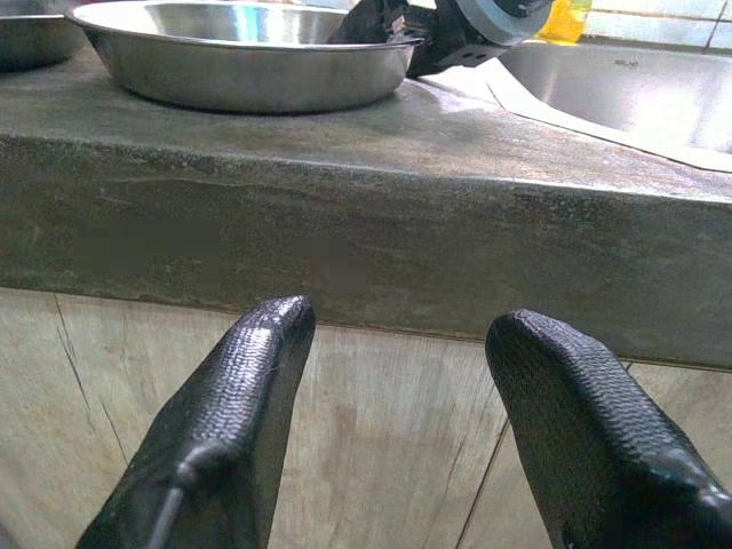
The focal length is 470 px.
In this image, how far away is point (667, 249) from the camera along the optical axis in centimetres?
18.4

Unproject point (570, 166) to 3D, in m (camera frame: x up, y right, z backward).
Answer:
(0.045, 0.083, -0.196)

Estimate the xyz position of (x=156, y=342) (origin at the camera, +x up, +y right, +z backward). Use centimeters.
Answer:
(-4.0, -12.7, -27.2)

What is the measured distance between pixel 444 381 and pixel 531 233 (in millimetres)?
120

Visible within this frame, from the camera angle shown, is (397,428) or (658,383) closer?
(658,383)

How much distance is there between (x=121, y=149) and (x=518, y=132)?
0.595 ft

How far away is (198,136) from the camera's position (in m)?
0.192

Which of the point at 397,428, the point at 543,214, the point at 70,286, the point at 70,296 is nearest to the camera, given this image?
the point at 543,214

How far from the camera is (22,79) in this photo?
0.251 metres

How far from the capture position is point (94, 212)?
7.66 inches

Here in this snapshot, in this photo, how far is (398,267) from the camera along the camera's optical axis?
0.199 metres

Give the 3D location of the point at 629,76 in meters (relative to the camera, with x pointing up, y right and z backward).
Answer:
(0.267, 0.346, -0.626)

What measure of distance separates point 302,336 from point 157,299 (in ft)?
0.505

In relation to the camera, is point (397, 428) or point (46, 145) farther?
point (397, 428)

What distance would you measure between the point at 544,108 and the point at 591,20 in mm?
491

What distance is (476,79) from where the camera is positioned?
338 millimetres

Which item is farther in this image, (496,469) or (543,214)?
(496,469)

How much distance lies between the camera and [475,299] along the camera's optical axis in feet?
0.673

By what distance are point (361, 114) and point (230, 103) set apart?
0.212 feet

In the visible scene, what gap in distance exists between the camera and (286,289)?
21.0cm

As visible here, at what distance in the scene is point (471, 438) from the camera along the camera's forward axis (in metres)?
0.304

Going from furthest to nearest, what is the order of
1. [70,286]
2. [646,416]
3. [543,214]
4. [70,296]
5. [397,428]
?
[397,428]
[70,296]
[70,286]
[543,214]
[646,416]

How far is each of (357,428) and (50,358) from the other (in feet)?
0.652
